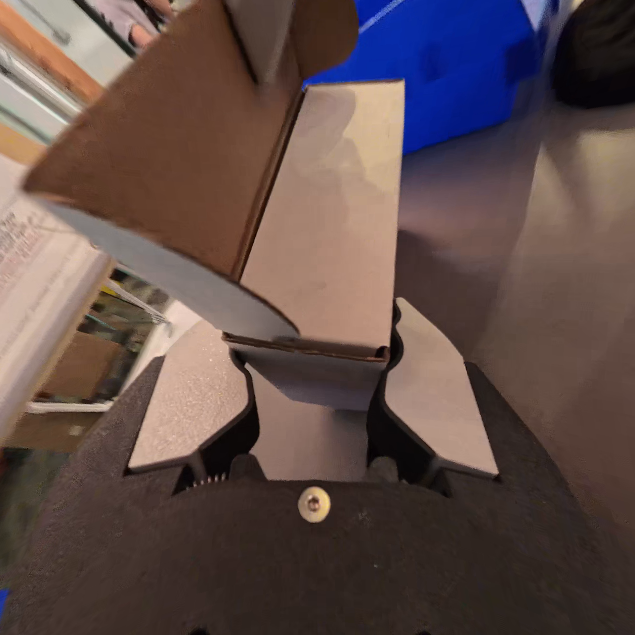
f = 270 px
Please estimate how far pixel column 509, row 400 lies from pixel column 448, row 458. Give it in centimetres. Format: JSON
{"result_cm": 8.7}

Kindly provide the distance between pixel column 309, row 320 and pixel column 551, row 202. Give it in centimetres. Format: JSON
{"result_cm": 16.9}

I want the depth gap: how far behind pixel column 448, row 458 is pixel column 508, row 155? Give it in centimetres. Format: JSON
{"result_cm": 12.3}

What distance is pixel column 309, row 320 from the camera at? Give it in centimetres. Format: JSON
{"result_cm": 7.7}

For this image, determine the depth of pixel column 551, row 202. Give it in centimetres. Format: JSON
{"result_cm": 15.2}

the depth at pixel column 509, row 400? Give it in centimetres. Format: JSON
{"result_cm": 12.4}

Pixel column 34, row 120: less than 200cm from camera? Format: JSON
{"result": false}

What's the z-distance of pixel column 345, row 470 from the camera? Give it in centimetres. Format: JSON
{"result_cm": 15.8}

